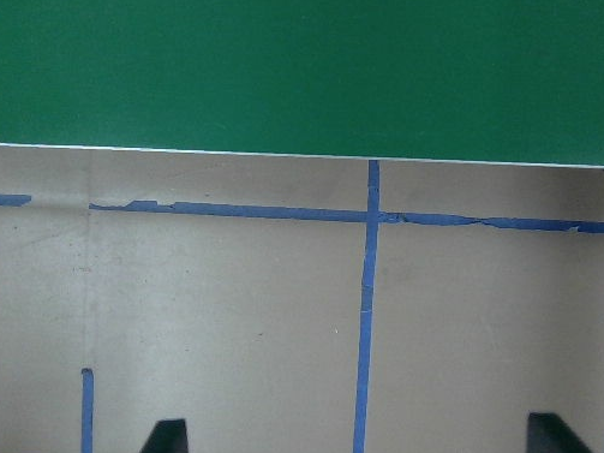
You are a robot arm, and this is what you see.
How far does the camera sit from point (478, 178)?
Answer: 488 mm from the camera.
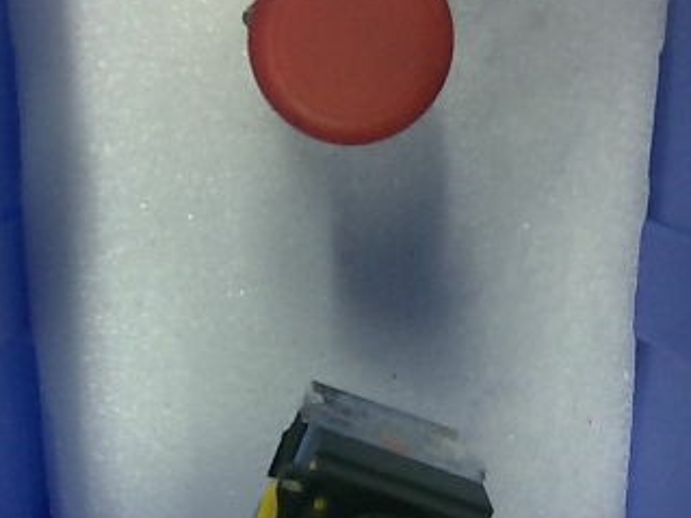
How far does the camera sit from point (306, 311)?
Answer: 274 mm from the camera.
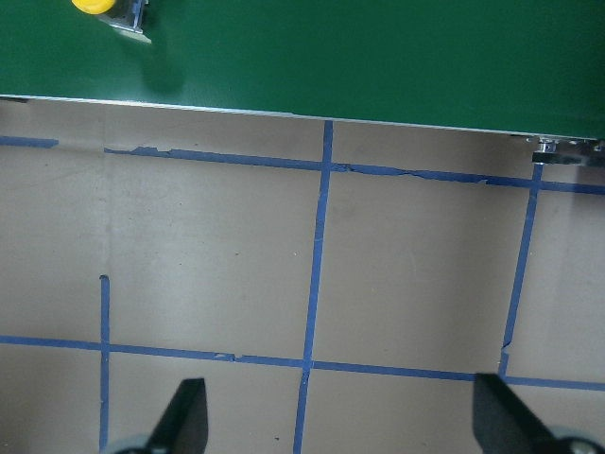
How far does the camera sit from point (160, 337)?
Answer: 532 mm from the camera.
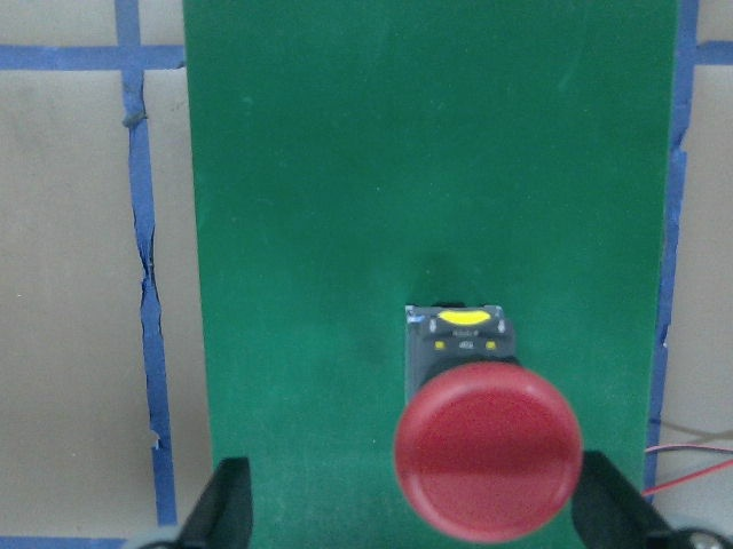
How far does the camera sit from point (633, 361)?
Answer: 178 mm from the camera.
